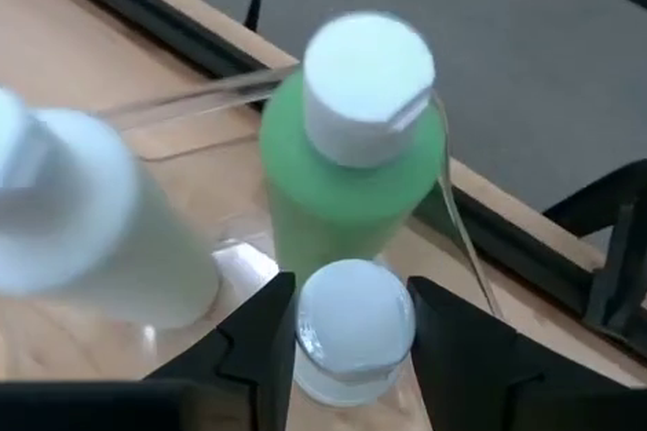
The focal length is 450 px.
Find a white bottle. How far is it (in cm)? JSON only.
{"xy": [55, 223], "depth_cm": 10.3}
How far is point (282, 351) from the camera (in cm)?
8.0
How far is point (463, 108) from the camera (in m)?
1.292
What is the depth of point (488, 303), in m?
0.248
